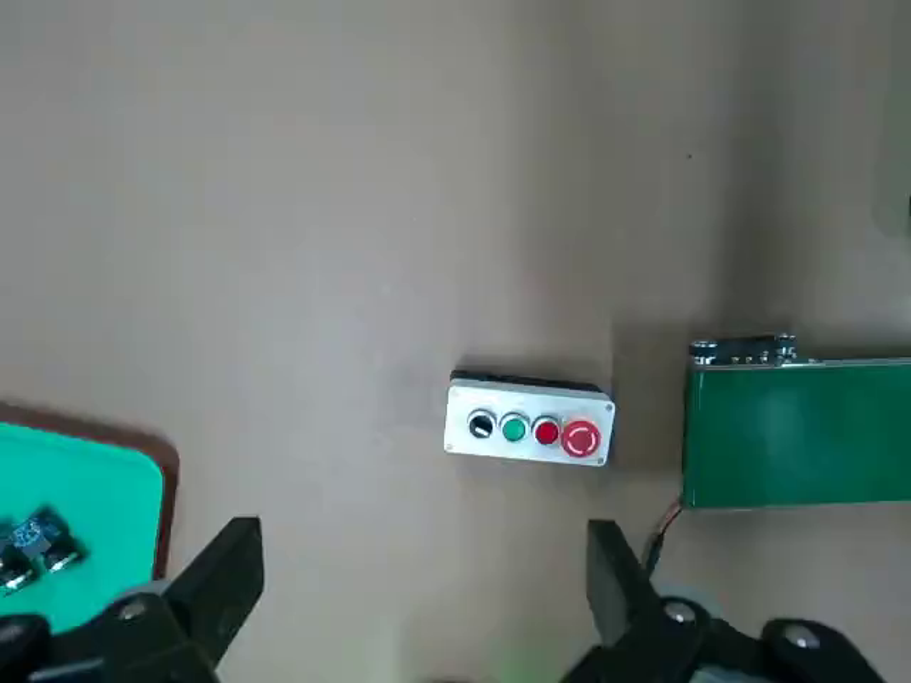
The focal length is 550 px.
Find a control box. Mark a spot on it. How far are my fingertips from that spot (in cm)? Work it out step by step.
Where the fingertips would meet: at (428, 528), depth ≈ 15.6 cm
Control box: at (530, 421), depth ≈ 55.9 cm
Forward = object depth − fingertip depth = 55.9 − 15.6 = 40.3 cm
Right of the fingertips ≈ 8.1 cm
Down from the fingertips ≈ 2.3 cm
Distance = √(forward² + right² + down²) = √(40.3² + 8.1² + 2.3²) = 41.2 cm
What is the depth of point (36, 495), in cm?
64.3
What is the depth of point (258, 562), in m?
0.150
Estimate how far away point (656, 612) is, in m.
0.097
